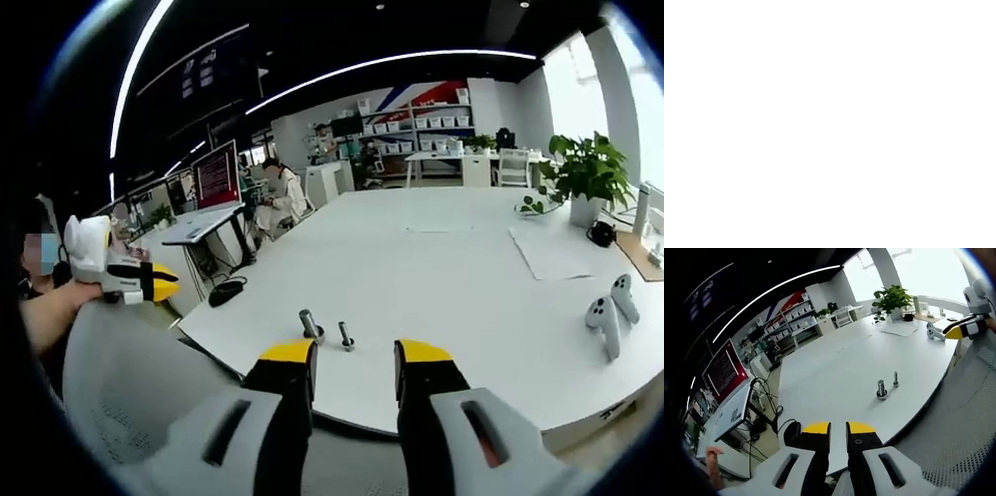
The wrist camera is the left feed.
What distance is there between the point at (165, 225) and the white worktop at (446, 280)? No need to be exact. Spell it out.

Three hundred thirty-seven centimetres.

how far away is the point at (237, 269) from the camera in this shot
No need to be exact. Spell it out.

Sixty-seven centimetres.

What depth does the camera see the white worktop at (446, 280) at? No need to be exact. Spell it out.

Forty-three centimetres.

Tell me how far it is between the point at (237, 269) and the point at (349, 323). No need to be exact. Spell it out.

Forty-eight centimetres.

Which is closer: the point at (316, 231), the point at (165, 225)?

The point at (316, 231).

For the log: distance between the point at (431, 148) and the point at (316, 231)? No need to be exact. Spell it out.

Four hundred ninety-five centimetres.

Find the distance between the point at (349, 323) and the camera. No need to be exact. Spell it out.

Thirty-eight centimetres.

